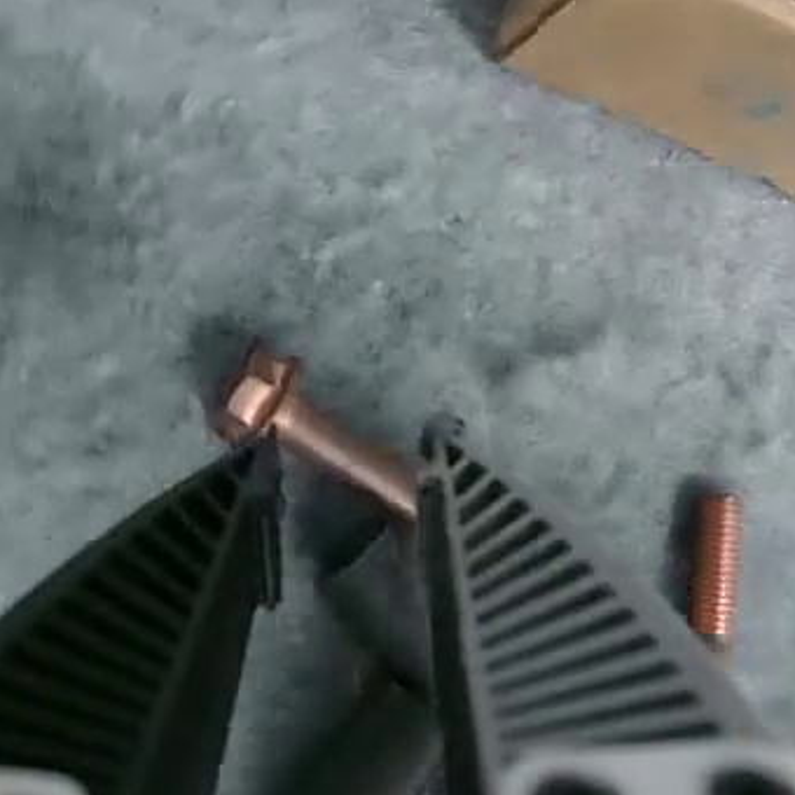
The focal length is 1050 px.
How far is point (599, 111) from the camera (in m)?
0.223
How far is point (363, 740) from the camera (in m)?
0.178
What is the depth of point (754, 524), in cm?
21.5
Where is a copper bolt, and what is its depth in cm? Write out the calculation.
Pixel: (263, 398)
Edge pixels: (232, 386), (405, 463)
Size in pixels = √((405 − 232)² + (463 − 386)²) = 189 px
Real size ≈ 3.5 cm
Depth = focal length × real size / size in pixels = 1050 × 3.5 / 189 = 19.4 cm
